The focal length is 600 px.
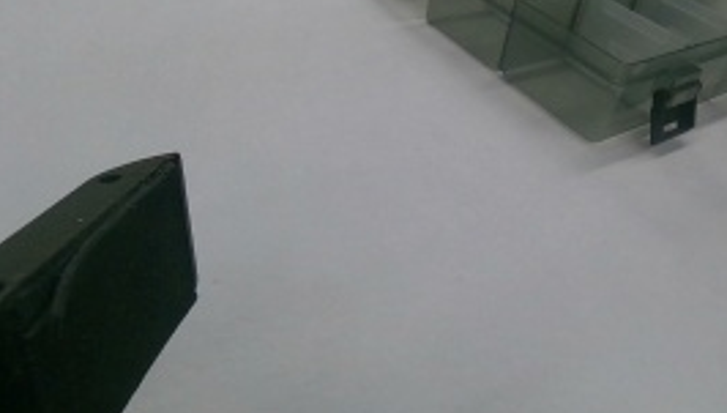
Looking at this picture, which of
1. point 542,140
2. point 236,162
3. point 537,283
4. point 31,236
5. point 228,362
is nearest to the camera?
point 31,236

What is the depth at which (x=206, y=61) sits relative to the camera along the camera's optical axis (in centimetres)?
27.1

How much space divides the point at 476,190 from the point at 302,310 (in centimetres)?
8.4

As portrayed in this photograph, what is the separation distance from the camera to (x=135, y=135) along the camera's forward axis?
0.228m

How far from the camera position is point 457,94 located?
27.0 centimetres

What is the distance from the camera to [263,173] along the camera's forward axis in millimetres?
219

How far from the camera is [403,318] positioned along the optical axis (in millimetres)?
177

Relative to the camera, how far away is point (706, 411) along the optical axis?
0.161 meters

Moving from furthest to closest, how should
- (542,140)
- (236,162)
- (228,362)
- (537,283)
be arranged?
(542,140) > (236,162) > (537,283) > (228,362)

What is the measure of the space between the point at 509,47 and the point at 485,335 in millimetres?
151

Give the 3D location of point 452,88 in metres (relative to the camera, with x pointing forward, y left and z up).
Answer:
(0.274, -0.042, 0.055)

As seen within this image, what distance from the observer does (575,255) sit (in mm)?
202

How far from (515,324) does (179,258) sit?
0.119 meters

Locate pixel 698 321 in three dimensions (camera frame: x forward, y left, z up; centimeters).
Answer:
(18.5, -10.8, -3.7)

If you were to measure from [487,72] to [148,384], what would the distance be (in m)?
0.207

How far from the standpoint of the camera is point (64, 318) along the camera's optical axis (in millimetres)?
65

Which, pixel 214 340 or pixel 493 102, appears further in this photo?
pixel 493 102

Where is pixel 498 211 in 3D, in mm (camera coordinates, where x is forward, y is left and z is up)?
(215, -50, -2)

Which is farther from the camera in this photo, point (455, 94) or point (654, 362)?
point (455, 94)

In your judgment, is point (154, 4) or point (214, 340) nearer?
point (214, 340)

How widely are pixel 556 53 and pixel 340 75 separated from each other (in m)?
0.098

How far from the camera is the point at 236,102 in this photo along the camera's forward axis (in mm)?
250

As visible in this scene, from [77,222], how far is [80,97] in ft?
0.634
